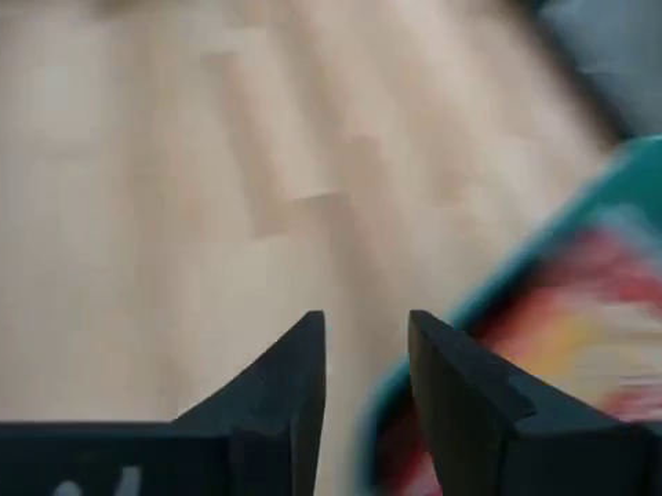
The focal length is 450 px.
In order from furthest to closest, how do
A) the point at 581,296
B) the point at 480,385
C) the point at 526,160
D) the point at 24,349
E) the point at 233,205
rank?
the point at 526,160 > the point at 233,205 > the point at 24,349 > the point at 581,296 > the point at 480,385

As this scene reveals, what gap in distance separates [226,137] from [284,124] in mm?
50

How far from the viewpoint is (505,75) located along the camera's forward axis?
0.444 m

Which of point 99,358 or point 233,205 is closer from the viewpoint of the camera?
point 99,358

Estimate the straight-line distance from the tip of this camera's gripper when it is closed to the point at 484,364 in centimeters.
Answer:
3.7

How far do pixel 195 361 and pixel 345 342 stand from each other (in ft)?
0.321

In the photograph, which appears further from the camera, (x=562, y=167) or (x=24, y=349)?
(x=562, y=167)

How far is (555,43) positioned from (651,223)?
306mm

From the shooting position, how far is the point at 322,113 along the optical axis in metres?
0.393

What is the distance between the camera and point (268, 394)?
6.3cm

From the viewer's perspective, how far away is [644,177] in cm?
24.4

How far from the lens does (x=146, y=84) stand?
0.388 meters

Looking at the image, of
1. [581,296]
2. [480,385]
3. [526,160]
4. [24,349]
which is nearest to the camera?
[480,385]

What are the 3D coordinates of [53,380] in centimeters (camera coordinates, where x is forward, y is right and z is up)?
(26.7, -16.9, -8.1)

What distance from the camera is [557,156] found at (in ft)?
1.316

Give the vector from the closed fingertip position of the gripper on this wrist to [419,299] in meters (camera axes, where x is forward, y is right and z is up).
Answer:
(0.211, 0.054, -0.018)

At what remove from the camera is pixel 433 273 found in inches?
13.03

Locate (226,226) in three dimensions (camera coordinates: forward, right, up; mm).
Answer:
(330, -77, 16)

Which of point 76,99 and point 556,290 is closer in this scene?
point 556,290

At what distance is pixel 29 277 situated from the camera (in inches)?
11.65

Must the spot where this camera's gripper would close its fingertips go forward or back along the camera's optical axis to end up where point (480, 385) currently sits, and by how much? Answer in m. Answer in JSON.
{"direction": "back", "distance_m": 0.041}

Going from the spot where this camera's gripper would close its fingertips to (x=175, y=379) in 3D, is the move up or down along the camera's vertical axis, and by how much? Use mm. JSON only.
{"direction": "down", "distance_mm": 63}

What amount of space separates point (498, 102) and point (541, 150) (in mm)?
64

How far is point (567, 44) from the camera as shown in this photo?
479mm

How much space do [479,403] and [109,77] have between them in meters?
0.425

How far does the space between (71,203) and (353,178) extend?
215mm

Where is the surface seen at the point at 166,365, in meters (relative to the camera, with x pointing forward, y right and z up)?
(0.279, -0.104, -0.074)
